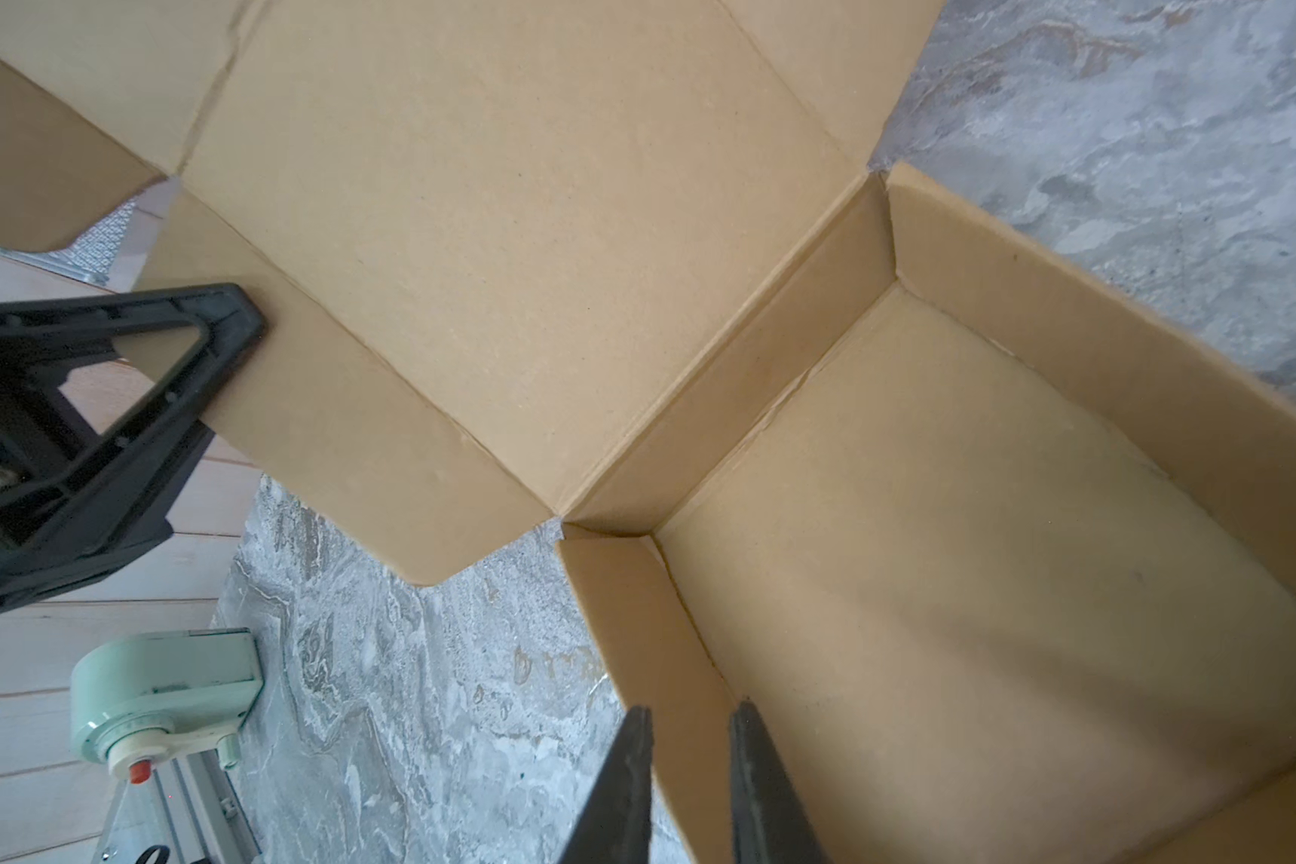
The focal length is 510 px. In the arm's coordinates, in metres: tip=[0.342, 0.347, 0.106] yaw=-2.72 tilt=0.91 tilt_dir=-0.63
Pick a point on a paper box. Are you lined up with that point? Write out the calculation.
Paper box: at (978, 549)
Going straight down, the gripper lands at: (842, 681)
Offset right in the picture ~ 0.044 m
Offset up in the picture ~ 0.038 m
Picture right, in the arm's axes = (cos(yaw), sin(yaw)) = (cos(-2.72), sin(-2.72)) = (-0.912, -0.409)
Picture up, in the arm's axes = (-sin(yaw), cos(yaw)) = (0.409, -0.912)
Move = offset right * picture right + offset up * picture up = 0.044 * (-0.912, -0.409) + 0.038 * (0.409, -0.912) = (-0.025, -0.053) m
New position = tip + move = (0.342, 0.347) + (-0.025, -0.053) = (0.317, 0.294) m
Distance to move = sqrt((-0.025)**2 + (-0.053)**2) = 0.059 m
Lined up (within 0.02 m)? 0.059 >= 0.02, so no
